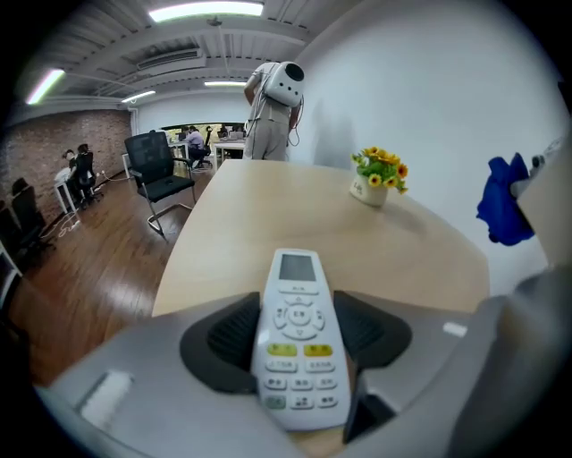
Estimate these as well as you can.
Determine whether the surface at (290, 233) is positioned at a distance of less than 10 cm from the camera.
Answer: nope
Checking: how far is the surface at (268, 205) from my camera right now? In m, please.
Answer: 0.286 m
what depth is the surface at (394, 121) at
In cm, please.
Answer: 61.7 cm
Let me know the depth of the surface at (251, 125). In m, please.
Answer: 0.984 m
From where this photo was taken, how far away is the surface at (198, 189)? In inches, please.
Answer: 82.6 in
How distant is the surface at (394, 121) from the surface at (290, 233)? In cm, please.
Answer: 109.0 cm
